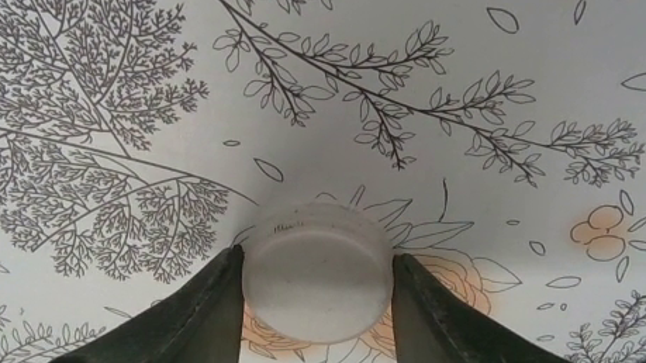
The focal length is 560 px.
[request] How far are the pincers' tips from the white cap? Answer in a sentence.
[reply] Measured from the fingertips, the white cap is 0.013 m away.
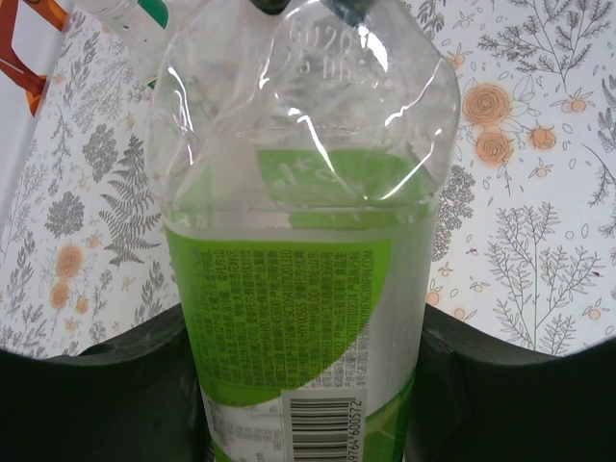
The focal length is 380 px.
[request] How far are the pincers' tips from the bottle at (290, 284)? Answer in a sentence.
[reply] Measured from the fingertips, the bottle at (290, 284) is 0.086 m away.
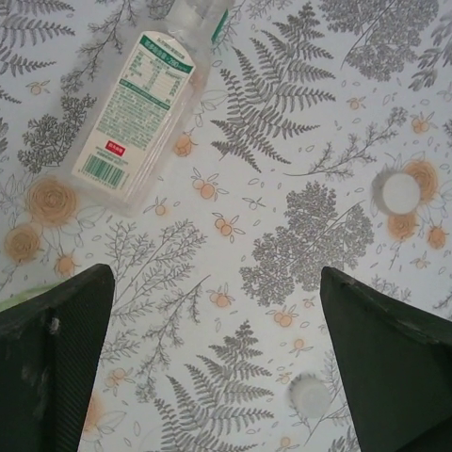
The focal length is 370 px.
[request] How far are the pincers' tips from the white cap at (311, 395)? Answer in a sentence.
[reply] Measured from the fingertips, the white cap at (311, 395) is 0.235 m away.
